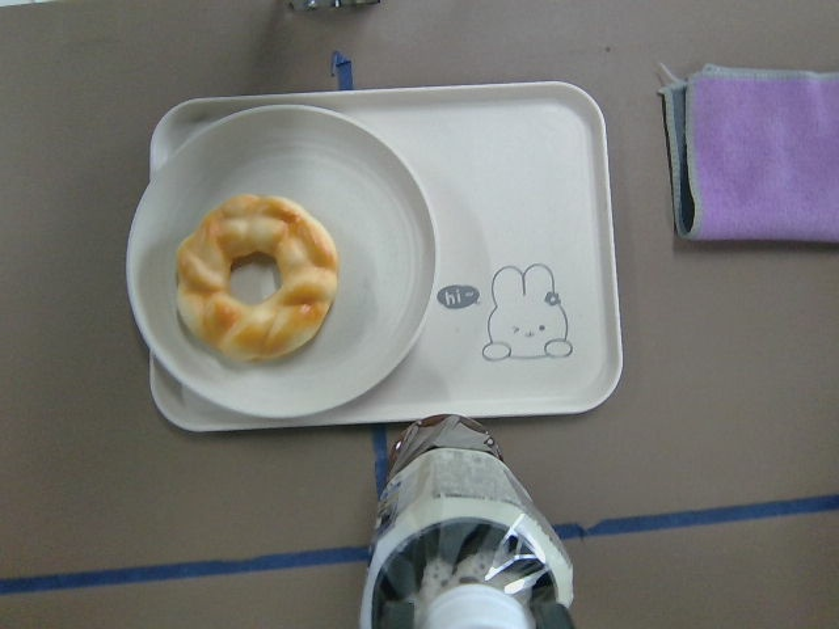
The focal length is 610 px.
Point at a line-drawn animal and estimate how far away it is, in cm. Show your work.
Position in the image: (523, 315)
Opposite edges: (523, 271), (528, 358)
Size in the image = sqrt((528 - 523)^2 + (358 - 271)^2) = 87 px
Physical size: about 6.0 cm
Distance from the camera = focal length * physical size / size in the image = 610 * 6.0 / 87 = 42.1 cm
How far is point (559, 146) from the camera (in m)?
0.419
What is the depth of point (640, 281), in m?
0.413
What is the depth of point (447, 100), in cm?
41.9
